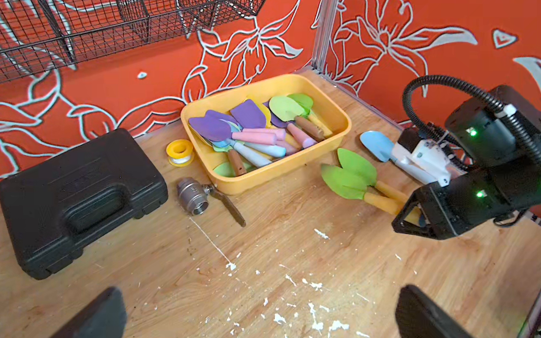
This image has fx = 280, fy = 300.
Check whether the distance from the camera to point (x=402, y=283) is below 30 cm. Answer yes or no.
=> no
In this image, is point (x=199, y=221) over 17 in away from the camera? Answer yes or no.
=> yes
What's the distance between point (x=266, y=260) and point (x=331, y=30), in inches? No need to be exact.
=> ~28 in
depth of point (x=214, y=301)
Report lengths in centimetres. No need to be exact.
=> ~46 cm
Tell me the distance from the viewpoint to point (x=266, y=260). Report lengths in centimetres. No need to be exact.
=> ~51 cm
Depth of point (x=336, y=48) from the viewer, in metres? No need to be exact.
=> ~0.90 m
